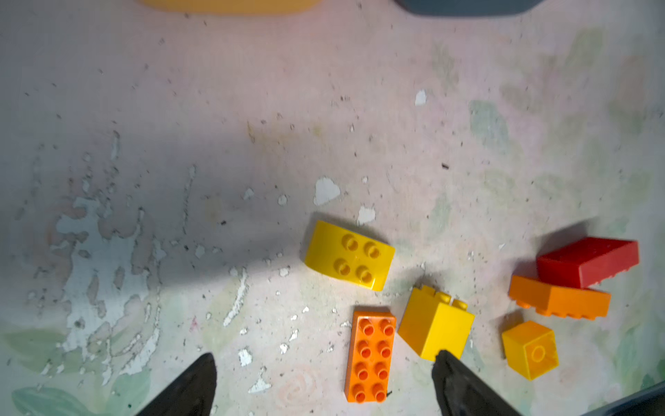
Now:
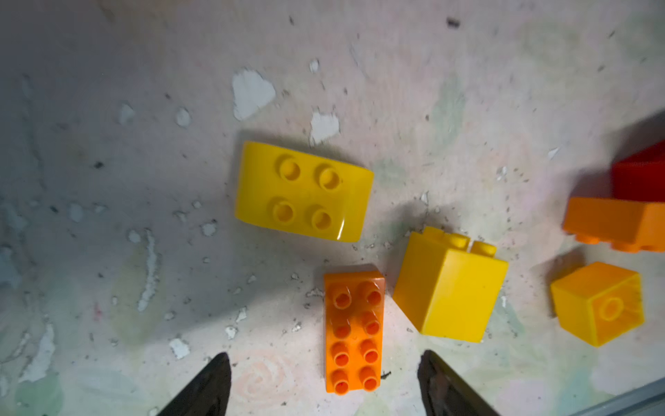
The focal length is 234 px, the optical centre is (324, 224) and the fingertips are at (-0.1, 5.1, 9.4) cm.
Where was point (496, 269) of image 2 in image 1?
[467, 319]
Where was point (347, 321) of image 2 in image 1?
[369, 346]
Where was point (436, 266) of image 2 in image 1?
[431, 313]
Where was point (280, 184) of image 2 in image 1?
[344, 251]
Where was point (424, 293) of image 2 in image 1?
[423, 331]
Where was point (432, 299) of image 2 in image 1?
[428, 335]
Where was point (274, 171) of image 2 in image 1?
[340, 243]
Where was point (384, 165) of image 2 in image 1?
[400, 242]
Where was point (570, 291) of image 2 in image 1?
[513, 339]
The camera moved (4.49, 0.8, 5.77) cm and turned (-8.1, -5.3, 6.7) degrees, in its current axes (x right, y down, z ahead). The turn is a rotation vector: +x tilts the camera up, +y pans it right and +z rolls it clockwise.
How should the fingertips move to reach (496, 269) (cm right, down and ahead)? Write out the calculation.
Match in image 1: (467, 319)
Lens distortion: small
Corrected for the turn = (467, 319) rotated by (8.1, 5.3, -6.7) degrees = (500, 269)
Disparity in x = 500 - 496 = 4 px, too small to triangulate
Depth by eye ≈ 10.5 cm
Right of the camera = (x - centre x) * depth / focal length = (496 - 324) * 10.5 / 234 = 7.7 cm
Down from the camera = (y - centre y) * depth / focal length = (269 - 224) * 10.5 / 234 = 2.0 cm
From the fingertips = (right, down, depth) - fingertips = (7.7, 2.0, 10.5) - (-0.1, 5.1, 9.4) = (7.8, -3.1, 1.1) cm
Would the fingertips close on that exact spot? no
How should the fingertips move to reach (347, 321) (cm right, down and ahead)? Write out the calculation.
Match in image 1: (369, 346)
Lens distortion: small
Corrected for the turn = (369, 346) rotated by (8.1, 5.3, -6.7) degrees = (400, 302)
Disparity in x = 400 - 347 = 53 px
Pixels from centre = 400 - 324 = 76 px
Depth = (focal length * move right - pixels from centre * move ahead) / disparity = (234 * 4.49 - 76 * 5.77) / 53 = (1050.66 - 438.52) / 53 = 612.14 / 53 = 11.5 cm
Right of the camera ≈ 1.1 cm
Down from the camera ≈ 4.4 cm
From the fingertips = (right, down, depth) - fingertips = (1.1, 4.4, 11.5) - (-0.1, 5.1, 9.4) = (1.2, -0.7, 2.1) cm
Would the fingertips close on that exact spot? no
